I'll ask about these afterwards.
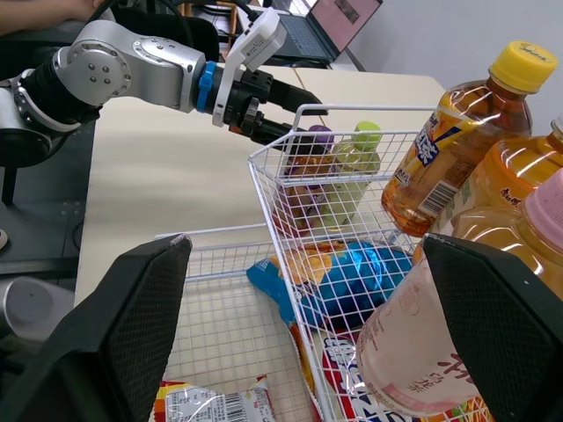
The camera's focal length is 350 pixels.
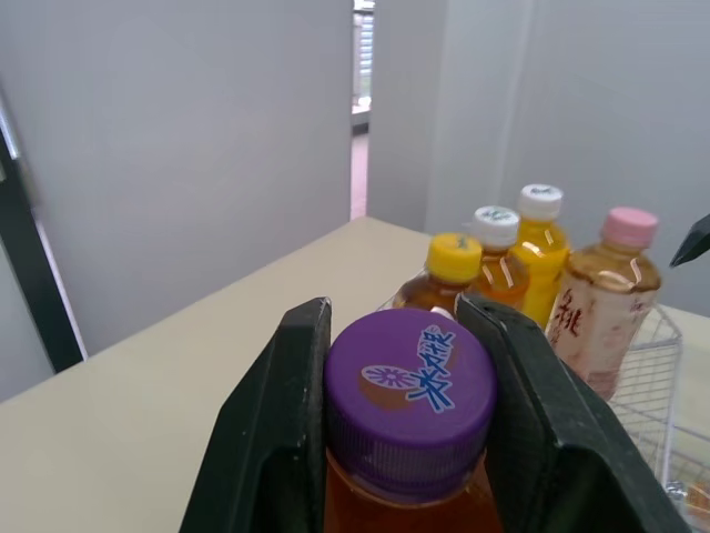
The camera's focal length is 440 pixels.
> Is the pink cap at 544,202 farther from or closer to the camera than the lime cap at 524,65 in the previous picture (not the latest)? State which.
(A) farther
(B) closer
(B)
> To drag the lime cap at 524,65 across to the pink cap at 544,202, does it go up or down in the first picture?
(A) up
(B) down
(B)
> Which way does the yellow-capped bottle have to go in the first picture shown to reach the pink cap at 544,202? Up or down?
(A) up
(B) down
(B)
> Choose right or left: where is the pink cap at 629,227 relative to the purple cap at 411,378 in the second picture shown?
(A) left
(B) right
(B)
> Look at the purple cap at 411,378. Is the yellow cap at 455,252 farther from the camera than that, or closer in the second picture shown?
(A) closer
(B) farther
(B)
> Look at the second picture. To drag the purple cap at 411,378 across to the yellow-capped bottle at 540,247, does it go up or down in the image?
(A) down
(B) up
(B)
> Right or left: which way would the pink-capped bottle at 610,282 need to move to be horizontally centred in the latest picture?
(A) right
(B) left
(B)
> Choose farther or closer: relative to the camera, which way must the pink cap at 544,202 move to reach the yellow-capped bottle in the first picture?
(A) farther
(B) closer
(A)
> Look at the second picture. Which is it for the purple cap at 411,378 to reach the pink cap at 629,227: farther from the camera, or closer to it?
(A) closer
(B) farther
(B)
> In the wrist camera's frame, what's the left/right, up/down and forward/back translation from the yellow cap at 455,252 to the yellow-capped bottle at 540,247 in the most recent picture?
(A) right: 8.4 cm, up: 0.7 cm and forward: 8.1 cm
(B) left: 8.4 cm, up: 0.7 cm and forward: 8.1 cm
(A)
